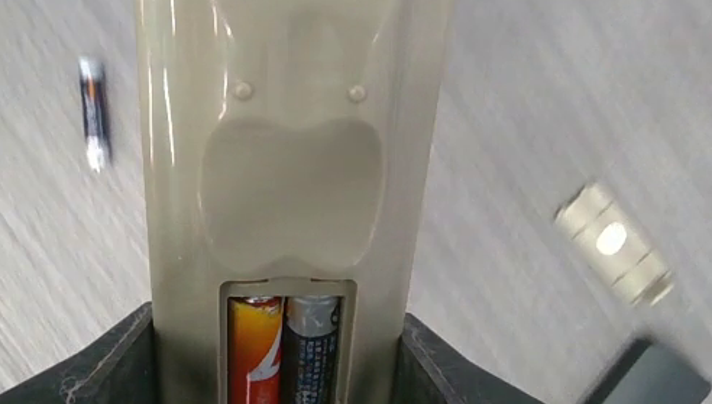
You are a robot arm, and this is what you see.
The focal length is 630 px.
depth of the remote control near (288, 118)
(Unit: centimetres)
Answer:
Roughly 9.7 centimetres.
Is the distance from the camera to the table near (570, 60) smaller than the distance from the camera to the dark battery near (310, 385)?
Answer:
No
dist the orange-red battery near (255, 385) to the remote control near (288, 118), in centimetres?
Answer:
5.1 centimetres or so.
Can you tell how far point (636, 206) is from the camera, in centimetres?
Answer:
Maybe 29.4 centimetres.
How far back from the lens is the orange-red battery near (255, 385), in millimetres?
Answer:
Depth: 114 millimetres.
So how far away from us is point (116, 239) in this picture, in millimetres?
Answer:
Somewhere near 273 millimetres.
